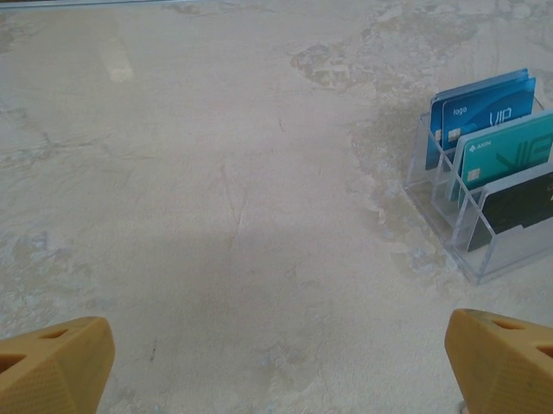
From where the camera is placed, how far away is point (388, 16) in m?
0.438

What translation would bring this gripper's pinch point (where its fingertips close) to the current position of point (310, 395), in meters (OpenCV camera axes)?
(0.023, 0.084, 0.114)

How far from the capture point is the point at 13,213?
0.275 m

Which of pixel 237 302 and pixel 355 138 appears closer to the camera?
pixel 237 302

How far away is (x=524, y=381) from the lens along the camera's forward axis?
0.067 meters

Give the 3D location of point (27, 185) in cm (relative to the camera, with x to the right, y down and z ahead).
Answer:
(-21.4, -1.7, 29.0)

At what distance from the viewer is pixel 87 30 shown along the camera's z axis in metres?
0.417

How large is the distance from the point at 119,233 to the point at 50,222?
0.196ft

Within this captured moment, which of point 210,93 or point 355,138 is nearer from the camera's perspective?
point 355,138

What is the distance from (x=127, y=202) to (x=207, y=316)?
0.398ft

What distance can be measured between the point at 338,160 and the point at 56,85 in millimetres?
312

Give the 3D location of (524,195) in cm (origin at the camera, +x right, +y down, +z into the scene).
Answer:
(17.6, -0.7, 23.3)

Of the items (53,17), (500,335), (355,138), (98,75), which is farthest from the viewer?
(53,17)

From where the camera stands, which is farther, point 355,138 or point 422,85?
point 422,85

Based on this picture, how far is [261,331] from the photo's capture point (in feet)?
0.747

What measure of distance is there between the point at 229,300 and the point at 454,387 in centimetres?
15.5

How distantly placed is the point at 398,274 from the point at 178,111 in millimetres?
256

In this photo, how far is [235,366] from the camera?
21.6 cm

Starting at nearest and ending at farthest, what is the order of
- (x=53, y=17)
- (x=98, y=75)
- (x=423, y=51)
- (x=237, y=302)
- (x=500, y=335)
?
(x=500, y=335), (x=237, y=302), (x=98, y=75), (x=423, y=51), (x=53, y=17)

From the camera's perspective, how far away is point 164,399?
20.5cm

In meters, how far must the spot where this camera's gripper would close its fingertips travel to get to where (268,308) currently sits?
0.147

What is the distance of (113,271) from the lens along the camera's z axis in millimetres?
249

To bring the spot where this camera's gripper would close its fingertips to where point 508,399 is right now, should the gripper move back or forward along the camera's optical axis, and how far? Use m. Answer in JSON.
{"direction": "back", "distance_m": 0.023}

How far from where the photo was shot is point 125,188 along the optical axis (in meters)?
0.289

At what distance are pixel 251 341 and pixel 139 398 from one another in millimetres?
76

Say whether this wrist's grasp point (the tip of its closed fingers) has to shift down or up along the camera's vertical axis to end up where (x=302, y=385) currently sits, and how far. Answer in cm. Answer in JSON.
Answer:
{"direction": "down", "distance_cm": 7.9}

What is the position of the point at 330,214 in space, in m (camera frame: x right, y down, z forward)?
(0.047, 0.008, 0.277)
